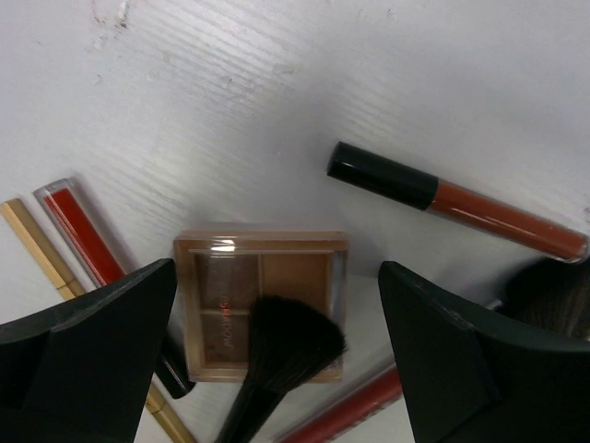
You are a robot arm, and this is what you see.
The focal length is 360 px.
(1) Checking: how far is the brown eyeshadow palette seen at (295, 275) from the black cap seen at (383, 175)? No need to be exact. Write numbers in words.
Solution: Five centimetres
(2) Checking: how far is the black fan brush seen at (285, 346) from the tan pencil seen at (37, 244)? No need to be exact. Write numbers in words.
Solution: Eleven centimetres
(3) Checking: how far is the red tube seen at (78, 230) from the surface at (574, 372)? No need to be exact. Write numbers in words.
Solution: Fifteen centimetres
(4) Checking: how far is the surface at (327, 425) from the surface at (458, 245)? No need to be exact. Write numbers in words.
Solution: Ten centimetres
